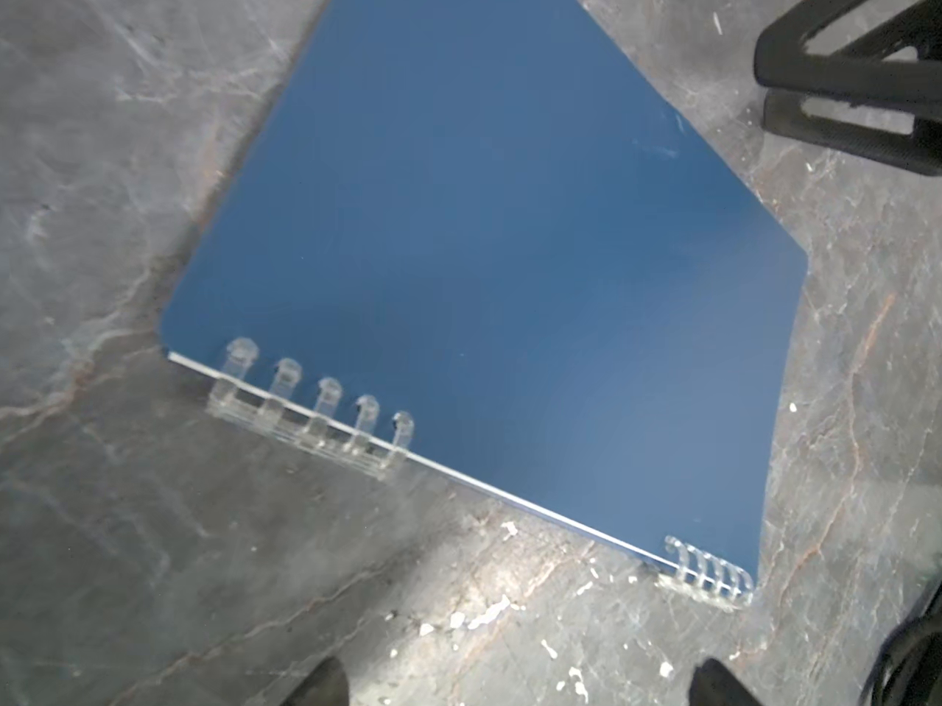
How far in the gripper's pointing direction does the notebook lie beyond the fingertips? Reply in plain English.
=> It's 8.6 cm.
In the gripper's own coordinates, how far up or down is the notebook from its approach axis? Reply in plain English.
=> Should be 5.7 cm up.
what's the side-to-side gap from the fingers to the notebook
Reply in plain English.
=> My estimate is 1.1 cm to the left.
